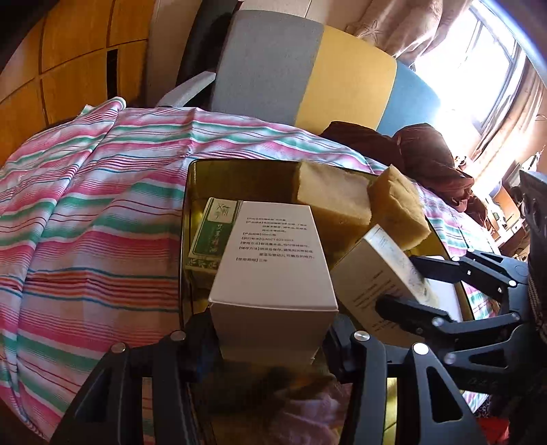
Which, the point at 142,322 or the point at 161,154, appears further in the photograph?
the point at 161,154

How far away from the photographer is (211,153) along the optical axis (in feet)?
0.83

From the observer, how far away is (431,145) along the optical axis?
40.3cm

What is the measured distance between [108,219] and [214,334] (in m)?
0.16

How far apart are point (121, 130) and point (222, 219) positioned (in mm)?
294

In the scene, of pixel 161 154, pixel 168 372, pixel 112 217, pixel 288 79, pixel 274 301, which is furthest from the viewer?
pixel 288 79

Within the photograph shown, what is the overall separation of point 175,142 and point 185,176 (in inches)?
3.64

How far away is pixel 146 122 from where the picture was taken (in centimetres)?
28.5

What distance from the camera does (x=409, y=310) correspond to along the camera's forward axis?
0.10 meters

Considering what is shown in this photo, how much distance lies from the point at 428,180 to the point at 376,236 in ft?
1.52

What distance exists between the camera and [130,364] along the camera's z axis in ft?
0.18

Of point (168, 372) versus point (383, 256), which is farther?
point (383, 256)

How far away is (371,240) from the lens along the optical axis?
0.425 feet

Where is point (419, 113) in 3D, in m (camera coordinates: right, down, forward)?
(0.764, -0.635, 0.712)

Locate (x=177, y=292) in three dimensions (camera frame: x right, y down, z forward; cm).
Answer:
(-7.3, 4.2, 15.4)

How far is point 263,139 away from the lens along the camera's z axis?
308 mm

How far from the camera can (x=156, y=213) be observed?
0.610 ft

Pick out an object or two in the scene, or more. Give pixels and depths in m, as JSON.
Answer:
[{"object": "text-side box", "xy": [273, 270], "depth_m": 0.088}]
